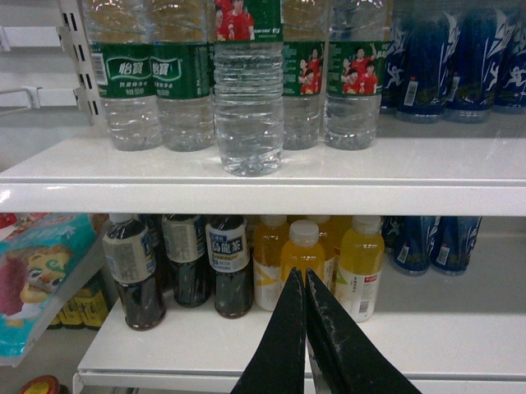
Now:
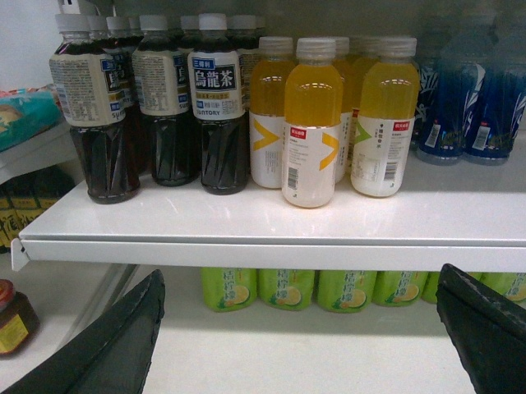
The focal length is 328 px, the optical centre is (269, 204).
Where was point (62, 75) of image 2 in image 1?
[113, 253]
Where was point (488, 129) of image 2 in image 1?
[448, 248]
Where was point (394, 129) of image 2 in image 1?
[365, 281]
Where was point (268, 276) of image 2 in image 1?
hidden
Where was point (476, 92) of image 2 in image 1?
[436, 224]
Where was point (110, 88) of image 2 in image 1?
[147, 253]
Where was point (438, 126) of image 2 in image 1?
[407, 247]
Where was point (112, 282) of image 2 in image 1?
hidden
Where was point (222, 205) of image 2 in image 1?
[231, 330]
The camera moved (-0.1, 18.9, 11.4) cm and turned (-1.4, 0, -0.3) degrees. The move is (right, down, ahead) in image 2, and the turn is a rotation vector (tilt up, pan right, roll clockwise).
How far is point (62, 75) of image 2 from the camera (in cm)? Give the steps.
In image 1: (113, 253)
Lens distortion: small
With the camera's turn undone = (113, 253) rotated by (1.4, 0, 0.3) degrees = (113, 244)
Shift in y = 244 - 75 = 169 px
Pixels from centre = 244 - 204 = 40 px
Depth = (focal length * move down - pixels from centre * move ahead) / shift = (328 * 18.9 - 40 * 11.4) / 169 = (6199.2 - 456) / 169 = 5743.2 / 169 = 34.0 cm
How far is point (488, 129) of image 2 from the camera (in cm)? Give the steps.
In image 1: (448, 248)
Lens distortion: small
With the camera's turn undone = (448, 248) rotated by (1.4, 0, 0.3) degrees = (447, 241)
Shift in y = 241 - 129 = 112 px
Pixels from centre = 241 - 204 = 37 px
Depth = (focal length * move down - pixels from centre * move ahead) / shift = (328 * 18.9 - 37 * 11.4) / 112 = (6199.2 - 421.8) / 112 = 5777.4 / 112 = 51.6 cm
